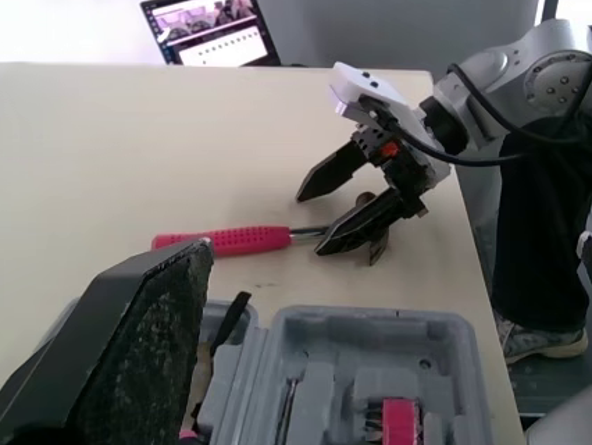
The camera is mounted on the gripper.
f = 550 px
1. Would you say the laptop seen at x=202, y=14 sits under 50 cm away from the camera? Return JSON.
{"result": false}
2. Would you say the surface at x=557, y=192 sits under 160 cm away from the camera? Return JSON.
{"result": true}
3. Would you say the surface at x=341, y=223 sits under 20 cm away from the camera? Return JSON.
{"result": false}
4. Would you say the surface at x=189, y=358 sits under 6 cm away from the camera? Return JSON.
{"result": false}
5. Would you say the surface at x=168, y=327 sits under 3.7 cm away from the camera? Return JSON.
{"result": false}
6. Would you say the surface at x=585, y=45 sits under 80 cm away from the camera? Return JSON.
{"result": true}
